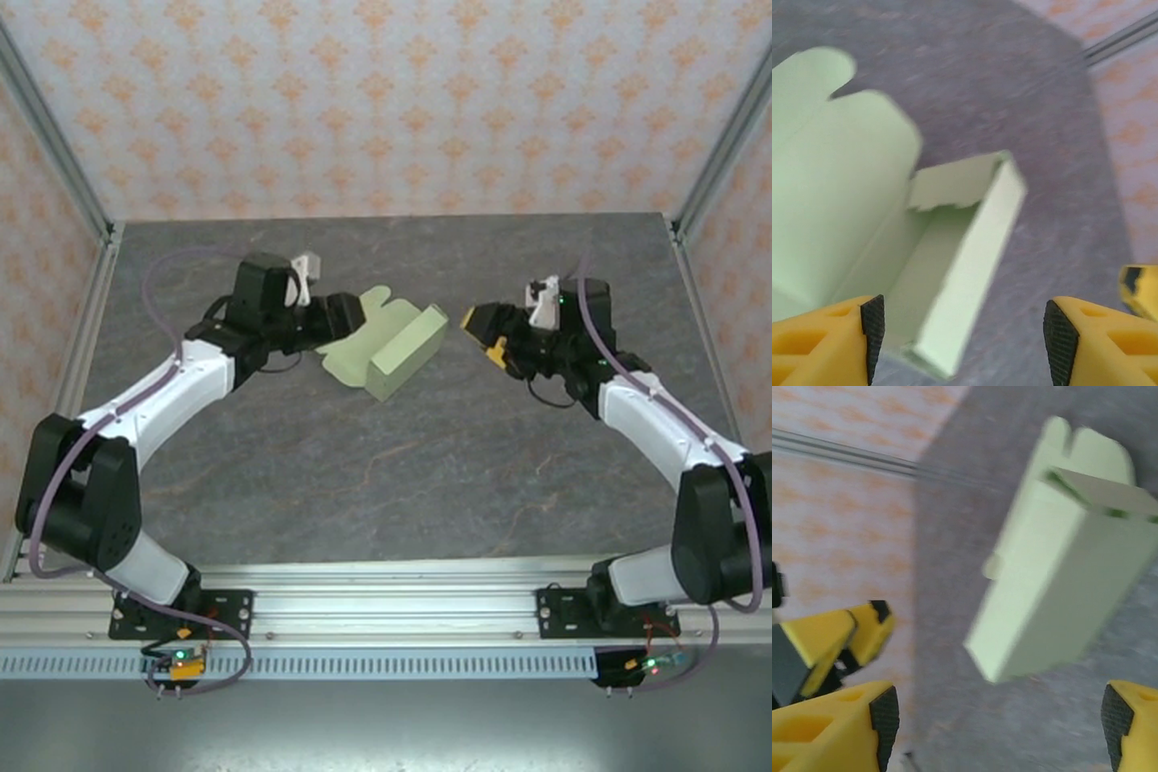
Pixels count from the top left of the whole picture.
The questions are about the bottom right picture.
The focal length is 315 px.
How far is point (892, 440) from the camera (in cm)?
72.2
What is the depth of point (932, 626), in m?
0.625
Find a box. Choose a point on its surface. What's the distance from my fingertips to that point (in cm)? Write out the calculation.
Where the fingertips would meet: pixel (999, 694), depth ≈ 9.3 cm
Box: pixel (1067, 579), depth ≈ 19.2 cm
Ahead = object depth − fingertip depth = 19.2 − 9.3 = 9.9 cm
Right of the fingertips ≈ 4.2 cm
Down from the fingertips ≈ -3.3 cm
Straight-line distance = √(ahead² + right² + down²) = √(9.9² + 4.2² + (-3.3)²) = 11.2 cm
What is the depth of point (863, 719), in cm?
7.3
